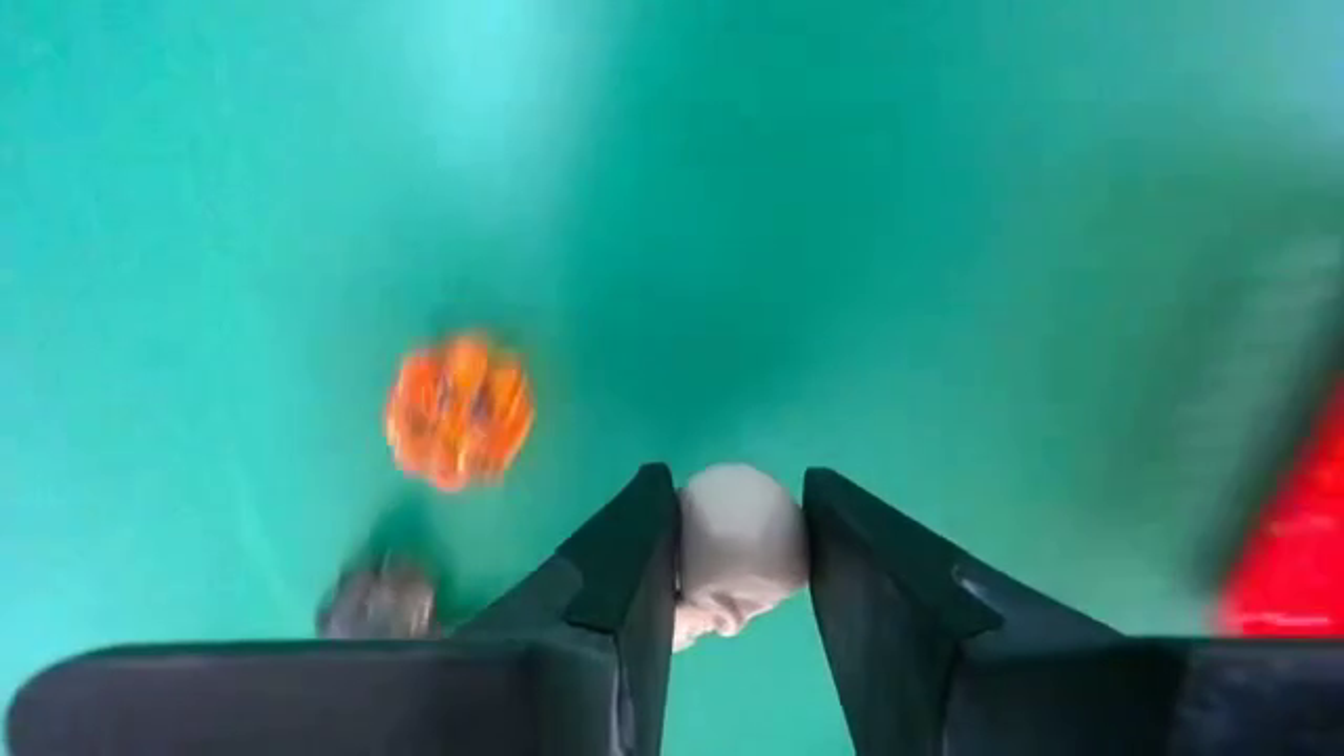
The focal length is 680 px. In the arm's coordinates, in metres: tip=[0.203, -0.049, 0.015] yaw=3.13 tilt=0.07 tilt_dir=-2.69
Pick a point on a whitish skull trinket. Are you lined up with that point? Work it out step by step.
Whitish skull trinket: at (738, 538)
Where the gripper would land: (741, 503)
Error right in the image ≈ -0.003 m
Error up in the image ≈ 0.003 m
Image right, in the arm's axes = (cos(yaw), sin(yaw)) = (cos(3.13), sin(3.13)) = (-1.000, 0.012)
Image up, in the arm's axes = (-sin(yaw), cos(yaw)) = (-0.012, -1.000)
Move = error right · image right + error up · image up = -0.003 · (-1.000, 0.012) + 0.003 · (-0.012, -1.000) = (0.003, -0.003) m
Target = tip + move = (0.203, -0.049) + (0.003, -0.003) = (0.206, -0.052) m
Length of the move = √(0.003² + (-0.003)²) = 0.004 m
Lined up (within 0.02 m)? 0.004 < 0.02, so yes
